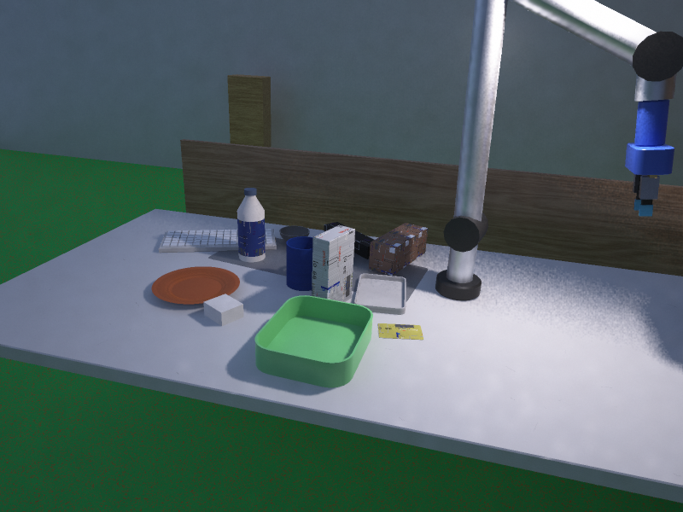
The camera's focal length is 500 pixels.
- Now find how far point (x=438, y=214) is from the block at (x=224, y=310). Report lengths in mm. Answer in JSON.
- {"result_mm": 860}
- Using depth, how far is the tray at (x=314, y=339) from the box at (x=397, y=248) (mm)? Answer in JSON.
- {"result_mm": 367}
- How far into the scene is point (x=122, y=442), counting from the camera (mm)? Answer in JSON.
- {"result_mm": 1523}
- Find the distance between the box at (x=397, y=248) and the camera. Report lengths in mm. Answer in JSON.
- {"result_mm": 1211}
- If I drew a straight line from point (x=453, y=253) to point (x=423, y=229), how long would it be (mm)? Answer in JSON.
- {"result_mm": 236}
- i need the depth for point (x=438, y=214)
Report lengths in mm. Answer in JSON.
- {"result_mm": 1607}
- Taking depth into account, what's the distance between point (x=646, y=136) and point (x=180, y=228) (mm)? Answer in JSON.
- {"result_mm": 1173}
